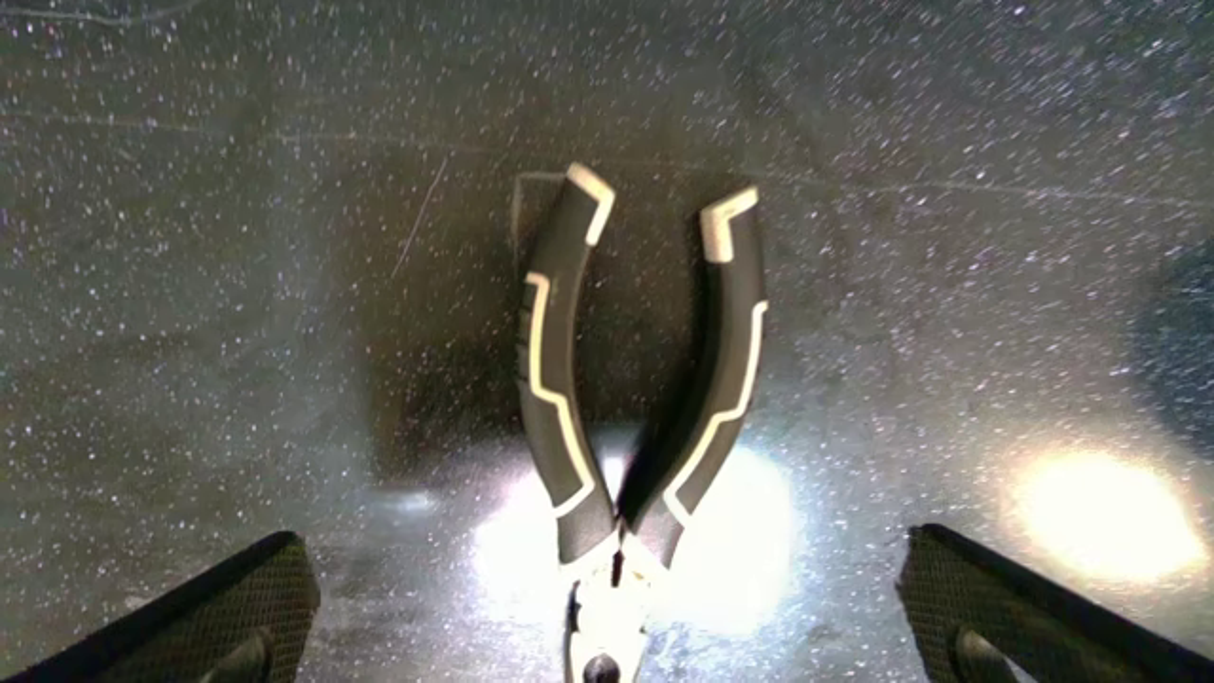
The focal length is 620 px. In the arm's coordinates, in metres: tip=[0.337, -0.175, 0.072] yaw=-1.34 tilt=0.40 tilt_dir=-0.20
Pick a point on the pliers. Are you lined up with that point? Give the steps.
Pliers: pixel (617, 539)
Where the gripper would land: (573, 479)
Error right in the image ≈ 0.012 m
Error up in the image ≈ -0.016 m
Image right, in the arm's axes = (cos(yaw), sin(yaw)) = (cos(-1.34), sin(-1.34)) = (0.229, -0.973)
Image up, in the arm's axes = (-sin(yaw), cos(yaw)) = (0.973, 0.229)
Move = error right × image right + error up × image up = 0.012 × (0.229, -0.973) + (-0.016) × (0.973, 0.229) = (-0.013, -0.015) m
New position = tip + move = (0.337, -0.175) + (-0.013, -0.015) = (0.324, -0.190) m
Length of the move = √((-0.013)² + (-0.015)²) = 0.01985 m
Lined up (within 0.02 m)? 0.01985 < 0.02, so yes
